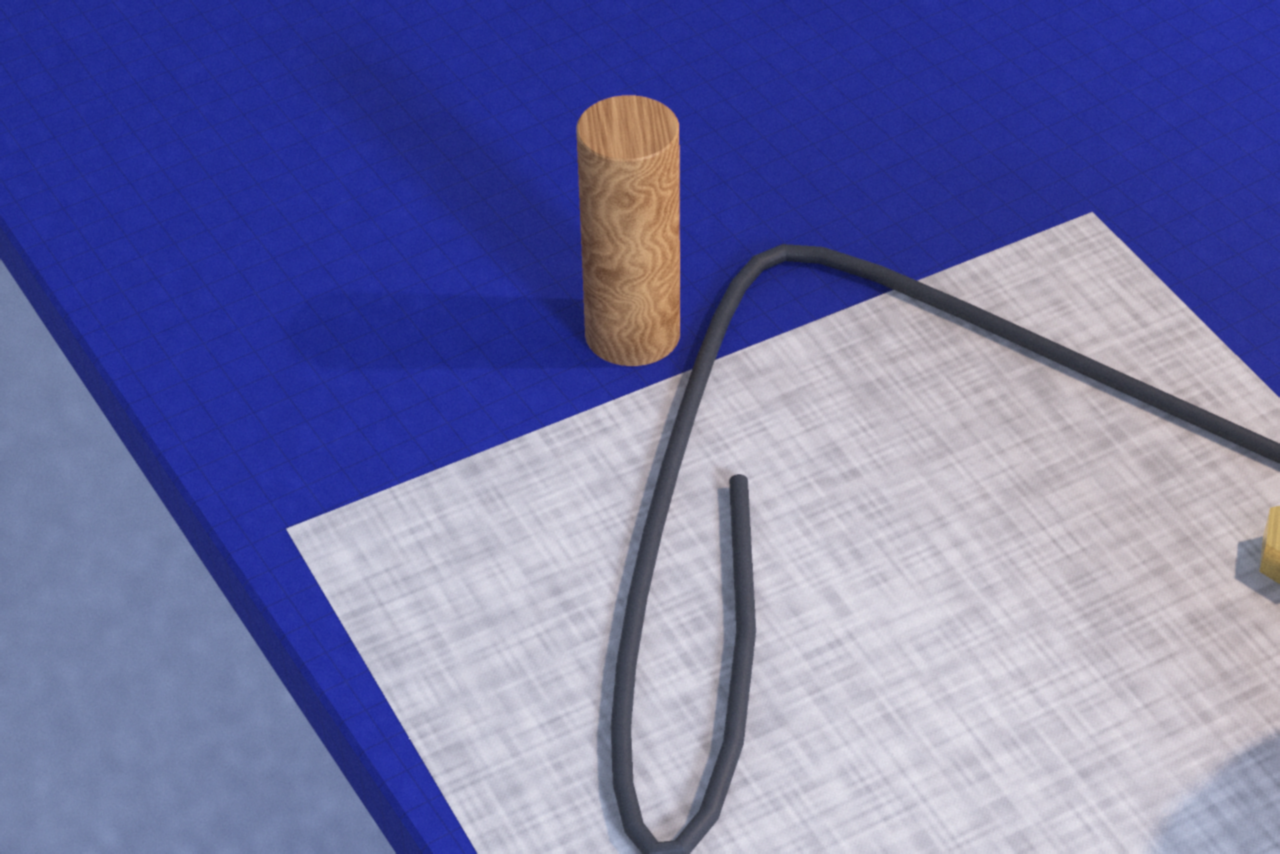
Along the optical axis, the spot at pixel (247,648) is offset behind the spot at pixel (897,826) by 44 inches.
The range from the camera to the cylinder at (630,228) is 32 inches.
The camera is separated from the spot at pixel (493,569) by 31 inches.
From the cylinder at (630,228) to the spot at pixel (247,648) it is 43 inches.
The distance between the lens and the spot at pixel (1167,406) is 32 inches.
